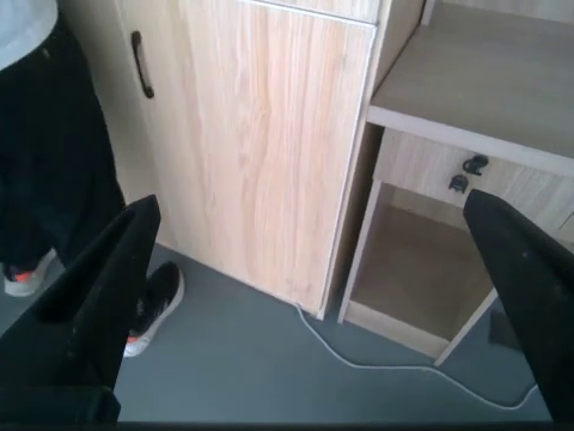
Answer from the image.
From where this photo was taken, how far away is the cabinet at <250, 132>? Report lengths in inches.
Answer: 28.2 inches.
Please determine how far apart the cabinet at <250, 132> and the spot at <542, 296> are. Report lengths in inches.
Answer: 25.9 inches.
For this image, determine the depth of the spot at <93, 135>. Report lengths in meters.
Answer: 0.687 meters.
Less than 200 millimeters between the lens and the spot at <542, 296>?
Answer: Yes.
